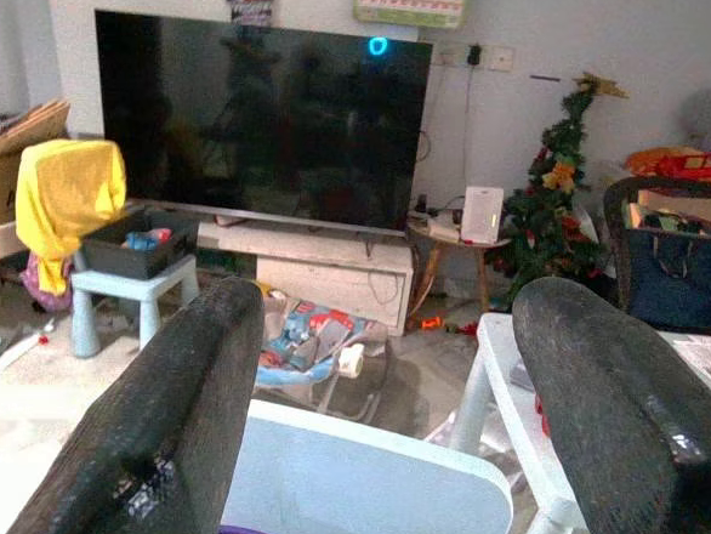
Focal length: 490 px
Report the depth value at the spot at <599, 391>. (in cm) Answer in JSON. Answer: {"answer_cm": 7.2}
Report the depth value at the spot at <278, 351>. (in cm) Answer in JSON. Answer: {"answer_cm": 132.3}
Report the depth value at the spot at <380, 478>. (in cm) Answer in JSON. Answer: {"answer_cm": 43.7}
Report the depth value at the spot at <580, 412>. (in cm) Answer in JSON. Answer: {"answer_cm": 7.8}
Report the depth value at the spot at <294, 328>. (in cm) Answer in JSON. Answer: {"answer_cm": 143.3}
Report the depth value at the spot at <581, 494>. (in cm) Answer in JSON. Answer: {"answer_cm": 8.0}
